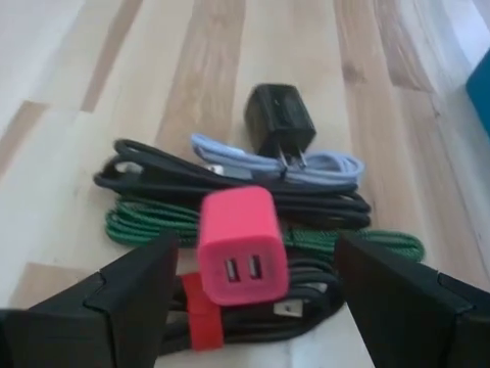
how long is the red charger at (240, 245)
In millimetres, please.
49 mm
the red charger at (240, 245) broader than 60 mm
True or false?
false
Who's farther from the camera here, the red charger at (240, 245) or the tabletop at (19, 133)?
the tabletop
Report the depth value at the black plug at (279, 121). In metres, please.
0.194 m
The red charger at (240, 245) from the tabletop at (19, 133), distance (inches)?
6.3 in
